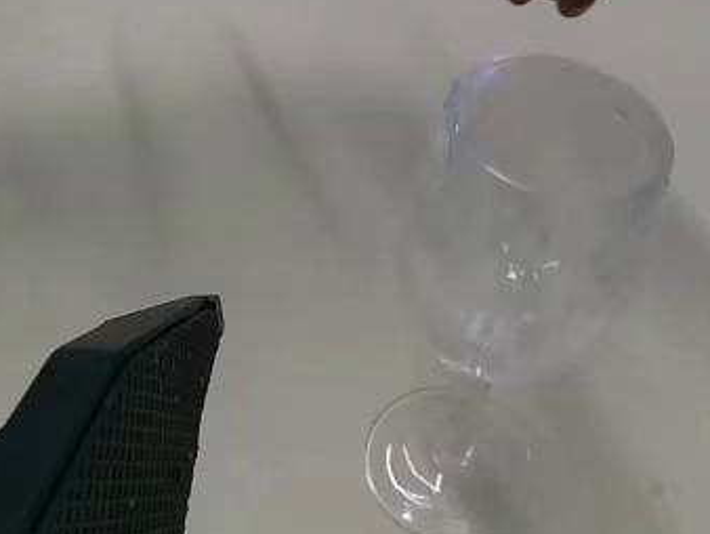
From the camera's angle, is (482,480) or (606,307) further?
(482,480)

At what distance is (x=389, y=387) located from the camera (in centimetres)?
35.2

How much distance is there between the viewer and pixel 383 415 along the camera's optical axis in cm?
34.3

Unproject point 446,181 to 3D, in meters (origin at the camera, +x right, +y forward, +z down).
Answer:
(0.024, 0.212, -0.022)

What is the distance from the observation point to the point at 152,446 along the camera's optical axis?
8.2 centimetres

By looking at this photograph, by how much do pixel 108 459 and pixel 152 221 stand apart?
34.1 cm

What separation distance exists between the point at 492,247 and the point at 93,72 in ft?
1.106

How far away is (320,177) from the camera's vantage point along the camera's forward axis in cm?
43.1

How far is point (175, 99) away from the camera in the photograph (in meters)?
0.462

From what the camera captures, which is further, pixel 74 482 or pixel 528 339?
pixel 528 339

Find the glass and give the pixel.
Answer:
[540, 242]

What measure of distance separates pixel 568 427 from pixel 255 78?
0.266m

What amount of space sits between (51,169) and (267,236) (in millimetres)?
116

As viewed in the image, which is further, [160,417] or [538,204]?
[538,204]

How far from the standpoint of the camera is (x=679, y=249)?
0.419 m

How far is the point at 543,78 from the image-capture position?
0.729 feet

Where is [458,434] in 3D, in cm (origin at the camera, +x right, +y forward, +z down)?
(4.3, 34.0, 6.9)

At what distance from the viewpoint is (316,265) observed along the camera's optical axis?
39.2cm
